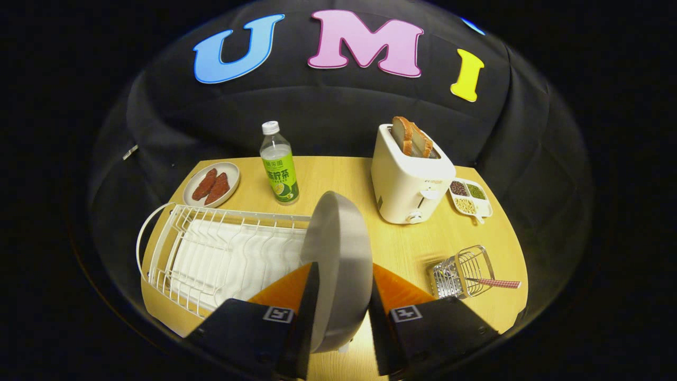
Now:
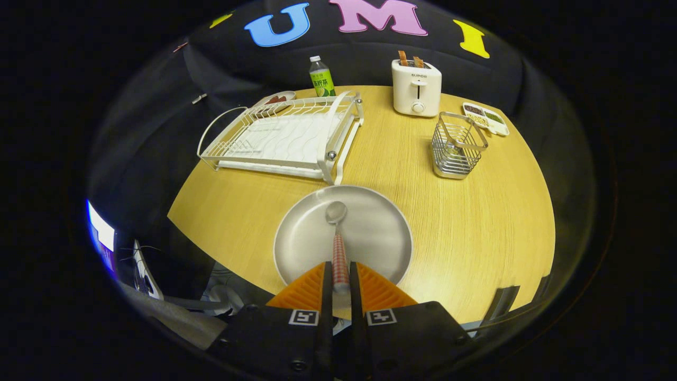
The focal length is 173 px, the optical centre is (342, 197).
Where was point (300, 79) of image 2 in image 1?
[244, 137]
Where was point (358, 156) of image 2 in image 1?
hidden
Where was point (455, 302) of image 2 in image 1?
out of view
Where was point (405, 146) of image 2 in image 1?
[404, 279]
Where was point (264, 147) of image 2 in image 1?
[219, 282]
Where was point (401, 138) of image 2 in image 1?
[397, 268]
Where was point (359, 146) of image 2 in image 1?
hidden
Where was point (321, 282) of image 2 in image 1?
on the gripper
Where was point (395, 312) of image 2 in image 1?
on the gripper
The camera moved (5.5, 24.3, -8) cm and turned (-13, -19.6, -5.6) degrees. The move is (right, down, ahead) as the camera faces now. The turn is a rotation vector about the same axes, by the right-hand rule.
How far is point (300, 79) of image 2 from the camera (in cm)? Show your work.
In image 1: (244, 137)
Lens distortion: too large to triangulate
Depth ≈ 58.2 cm
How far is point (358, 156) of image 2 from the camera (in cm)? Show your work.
In image 1: hidden, so can't triangulate
Depth ≈ 33.2 cm
